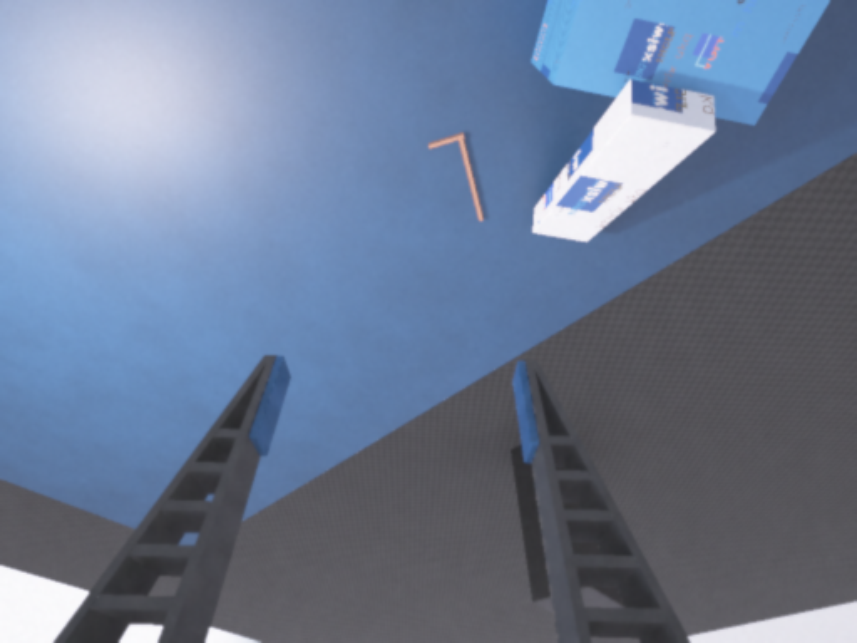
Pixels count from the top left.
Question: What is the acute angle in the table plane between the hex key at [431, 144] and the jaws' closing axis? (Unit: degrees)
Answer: 72 degrees

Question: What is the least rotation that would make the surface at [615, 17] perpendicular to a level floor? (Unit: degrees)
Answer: 90 degrees

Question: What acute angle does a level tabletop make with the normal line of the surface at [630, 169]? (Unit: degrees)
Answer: 52 degrees

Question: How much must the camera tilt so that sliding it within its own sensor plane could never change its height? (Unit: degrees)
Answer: 39 degrees

